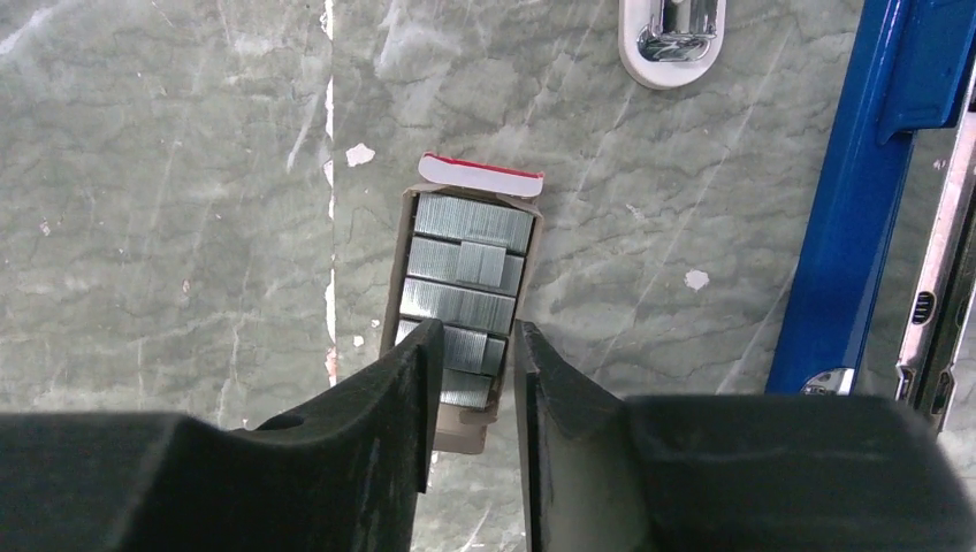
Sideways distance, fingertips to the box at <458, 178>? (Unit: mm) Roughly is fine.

Probably 5 millimetres left.

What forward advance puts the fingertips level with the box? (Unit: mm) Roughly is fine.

Approximately 27 millimetres.

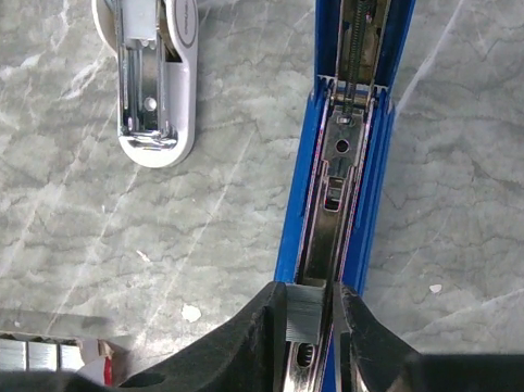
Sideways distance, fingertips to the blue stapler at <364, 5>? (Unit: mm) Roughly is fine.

Probably 15 millimetres right.

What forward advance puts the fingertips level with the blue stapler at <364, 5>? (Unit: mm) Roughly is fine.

Approximately 37 millimetres.

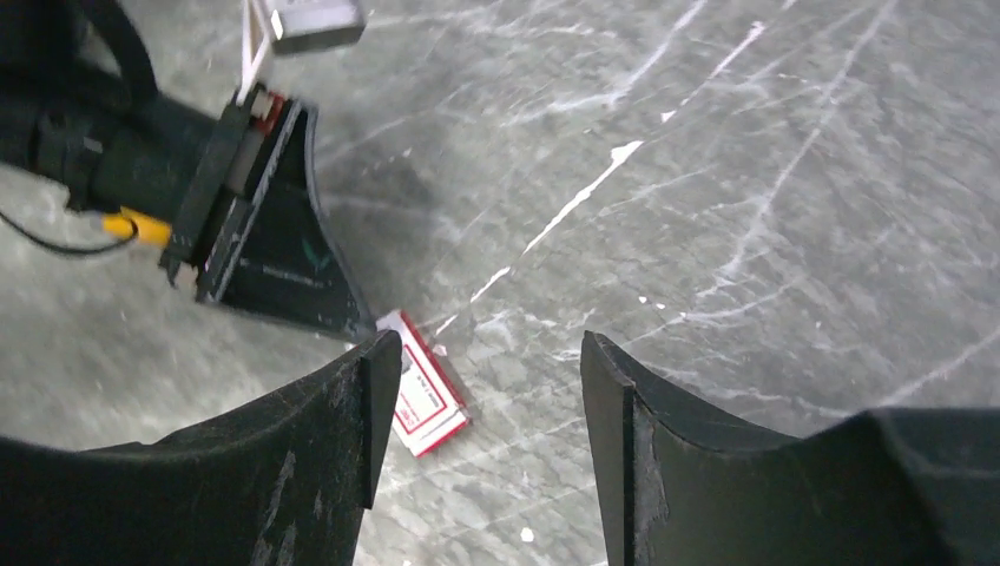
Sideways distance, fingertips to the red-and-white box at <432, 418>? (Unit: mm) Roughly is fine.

Probably 37 millimetres left.

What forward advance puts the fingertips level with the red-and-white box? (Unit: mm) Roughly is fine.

Approximately 41 millimetres.

